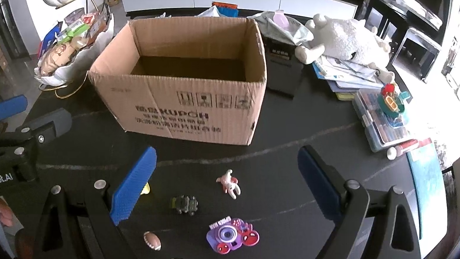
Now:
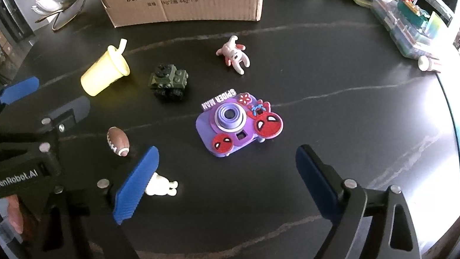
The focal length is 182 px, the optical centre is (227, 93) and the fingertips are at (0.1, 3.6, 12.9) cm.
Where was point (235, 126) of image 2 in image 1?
[230, 240]
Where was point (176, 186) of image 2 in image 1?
out of view
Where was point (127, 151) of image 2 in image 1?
[160, 247]
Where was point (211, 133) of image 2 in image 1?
[216, 243]
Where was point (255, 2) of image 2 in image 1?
[247, 137]
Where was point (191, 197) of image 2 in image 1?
out of view
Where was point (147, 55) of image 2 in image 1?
[160, 172]
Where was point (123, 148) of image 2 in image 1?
[158, 246]
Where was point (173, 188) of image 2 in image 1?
out of view
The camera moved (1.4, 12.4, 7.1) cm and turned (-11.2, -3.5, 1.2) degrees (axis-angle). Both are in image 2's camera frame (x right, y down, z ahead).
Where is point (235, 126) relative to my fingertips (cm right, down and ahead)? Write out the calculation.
Match in image 1: (230, 240)
Lens distortion: too large to triangulate
Depth ≈ 13.5 cm
Right of the camera = (x - centre x) · depth / focal length = (235 - 227) · 13.5 / 182 = 0.6 cm
Down from the camera = (y - centre y) · depth / focal length = (126 - 93) · 13.5 / 182 = 2.4 cm
Offset = (right, down, depth) - fingertips = (0.6, 2.4, 13.5) - (0.1, 3.6, 12.9) = (0.5, -1.2, 0.6) cm
Between the fingers? maybe
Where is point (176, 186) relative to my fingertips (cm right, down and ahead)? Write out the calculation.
Match in image 1: out of view, so can't triangulate
Depth ≈ 12.7 cm
Right of the camera ≈ -4.1 cm
Down from the camera ≈ 7.5 cm
Offset = (right, down, depth) - fingertips = (-4.1, 7.5, 12.7) - (0.1, 3.6, 12.9) = (-4.2, 3.9, -0.2) cm
Between the fingers? no
